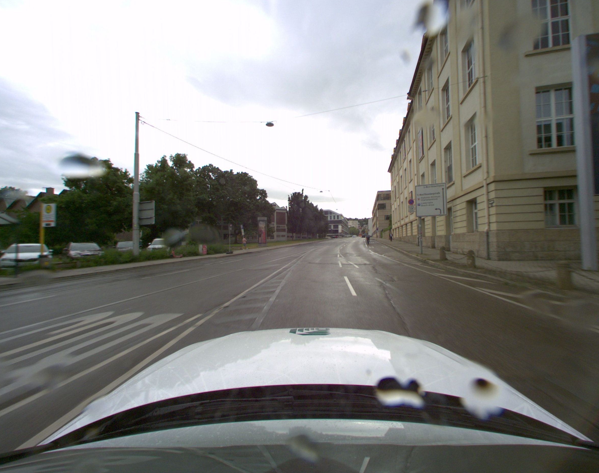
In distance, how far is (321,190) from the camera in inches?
1460

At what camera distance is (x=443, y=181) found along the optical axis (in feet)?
54.5

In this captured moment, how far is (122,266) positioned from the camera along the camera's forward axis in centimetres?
1525

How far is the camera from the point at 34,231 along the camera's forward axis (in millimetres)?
28082

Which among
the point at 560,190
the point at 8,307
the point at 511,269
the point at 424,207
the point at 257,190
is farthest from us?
the point at 257,190

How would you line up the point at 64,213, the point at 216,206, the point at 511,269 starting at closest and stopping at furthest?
the point at 511,269 → the point at 64,213 → the point at 216,206

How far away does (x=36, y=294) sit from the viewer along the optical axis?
27.6ft

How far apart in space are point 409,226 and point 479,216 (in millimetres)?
25051

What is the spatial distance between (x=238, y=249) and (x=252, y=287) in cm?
2594

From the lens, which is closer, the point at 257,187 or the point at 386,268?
the point at 386,268

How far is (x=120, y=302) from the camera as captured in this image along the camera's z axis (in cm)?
665

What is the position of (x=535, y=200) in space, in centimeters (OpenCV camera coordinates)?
(1109, -165, 1119)

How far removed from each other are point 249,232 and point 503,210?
149 feet

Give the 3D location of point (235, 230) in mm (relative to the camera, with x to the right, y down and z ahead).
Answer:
(-14383, -1354, 56381)

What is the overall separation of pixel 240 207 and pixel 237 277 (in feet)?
168

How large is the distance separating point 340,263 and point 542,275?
795 cm

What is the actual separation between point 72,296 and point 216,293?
188 inches

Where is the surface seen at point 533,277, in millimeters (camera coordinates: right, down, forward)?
(6997, 1223, 7157)

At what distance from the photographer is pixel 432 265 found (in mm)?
11700

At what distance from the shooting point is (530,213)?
11.2 meters

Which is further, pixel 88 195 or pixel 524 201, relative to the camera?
pixel 88 195

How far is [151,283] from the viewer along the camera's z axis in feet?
31.6

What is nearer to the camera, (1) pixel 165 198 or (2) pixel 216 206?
(1) pixel 165 198
